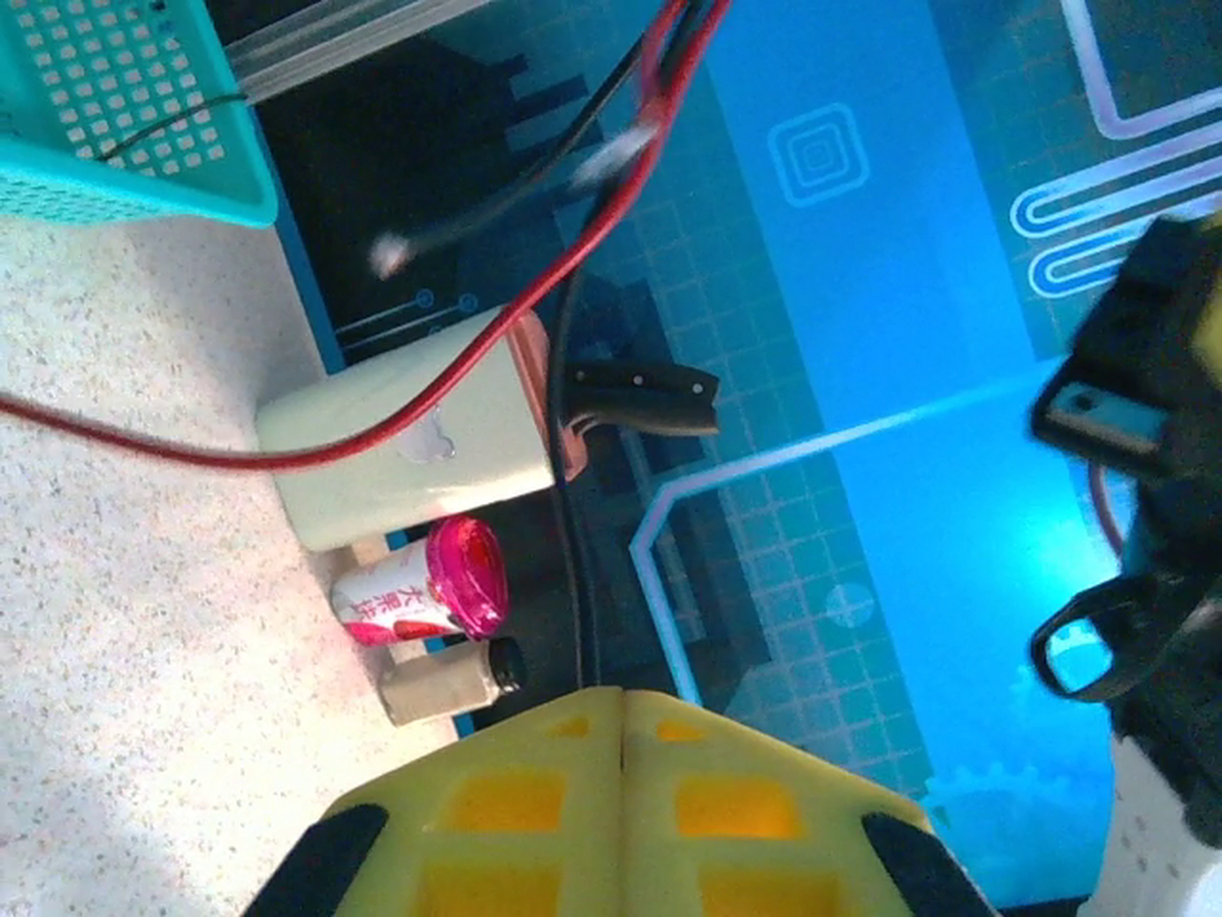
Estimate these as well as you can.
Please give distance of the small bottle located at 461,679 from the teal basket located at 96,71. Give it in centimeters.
45.3 centimeters.
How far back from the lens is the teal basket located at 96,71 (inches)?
16.5 inches.
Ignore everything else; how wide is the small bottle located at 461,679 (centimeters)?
4.8 centimeters.
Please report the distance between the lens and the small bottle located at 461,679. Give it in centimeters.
56.9 centimeters.
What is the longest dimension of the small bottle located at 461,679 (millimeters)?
114 millimeters.
